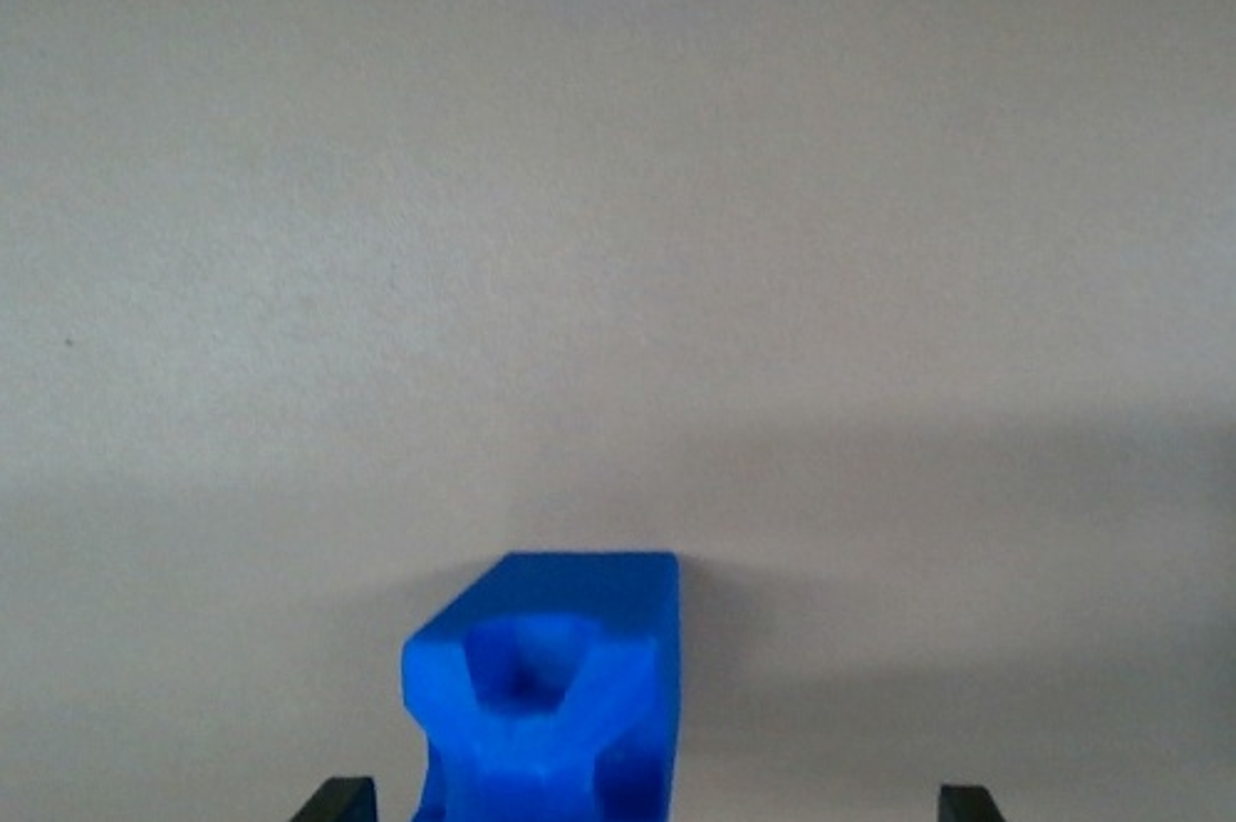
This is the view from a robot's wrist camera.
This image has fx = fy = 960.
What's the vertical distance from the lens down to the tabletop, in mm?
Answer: The camera is at 240 mm.
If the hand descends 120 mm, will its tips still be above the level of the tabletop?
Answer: Nope.
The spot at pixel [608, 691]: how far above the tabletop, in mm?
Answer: It's 81 mm up.
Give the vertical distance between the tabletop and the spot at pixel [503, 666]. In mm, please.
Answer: It's 73 mm up.
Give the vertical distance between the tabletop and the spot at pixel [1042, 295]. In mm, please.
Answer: Its height is 0 mm.
